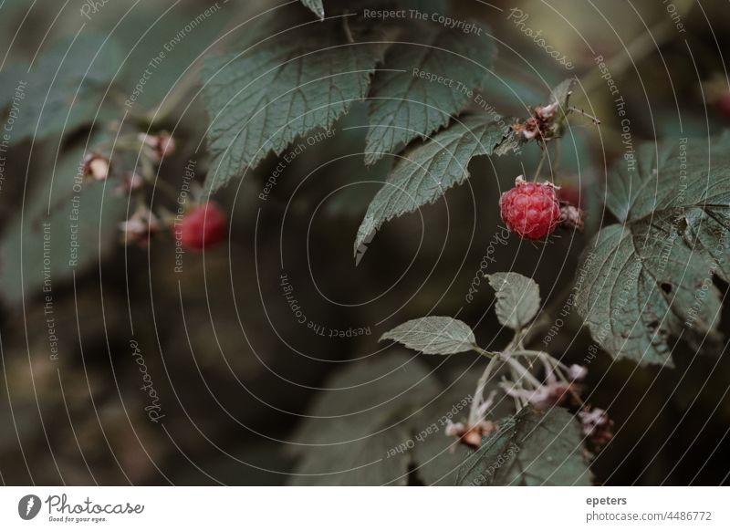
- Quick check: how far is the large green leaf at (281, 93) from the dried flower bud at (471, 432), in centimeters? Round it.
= 11
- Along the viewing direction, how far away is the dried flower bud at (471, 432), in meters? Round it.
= 0.26
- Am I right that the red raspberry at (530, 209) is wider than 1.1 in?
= No.
